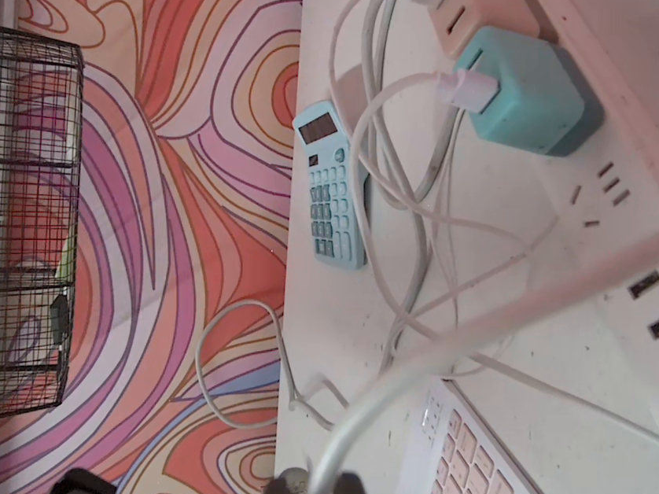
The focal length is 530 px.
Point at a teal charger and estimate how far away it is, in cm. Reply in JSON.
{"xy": [542, 113], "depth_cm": 20.3}
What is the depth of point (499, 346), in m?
0.29
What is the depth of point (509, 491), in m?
0.27
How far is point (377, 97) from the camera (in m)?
0.42
